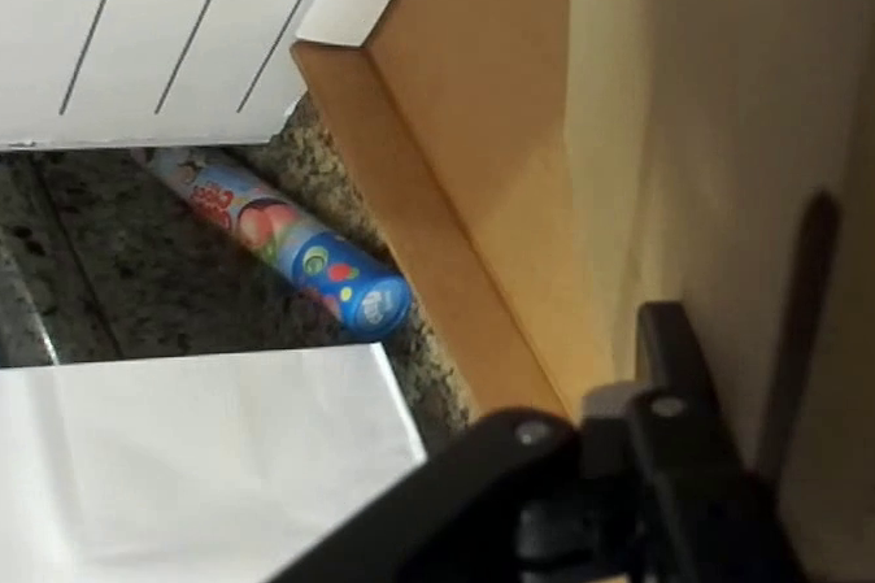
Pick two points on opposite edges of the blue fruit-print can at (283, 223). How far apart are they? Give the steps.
Physical span ≈ 3.3 cm
Opposite edges: (258, 257), (298, 204)
Apparent span = √((298 − 258)² + (257 − 204)²) = 66 px
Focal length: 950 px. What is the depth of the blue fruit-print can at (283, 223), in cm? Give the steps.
Depth = focal length × physical span ÷ apparent span = 950 × 3.3 ÷ 66 = 47.5 cm
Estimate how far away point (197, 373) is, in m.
0.378
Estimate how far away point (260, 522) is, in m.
0.356
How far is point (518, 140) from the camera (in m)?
0.399
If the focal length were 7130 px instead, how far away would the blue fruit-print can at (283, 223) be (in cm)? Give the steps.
Depth = focal length × physical span ÷ apparent span = 7130 × 3.3 ÷ 66 = 356.5 cm
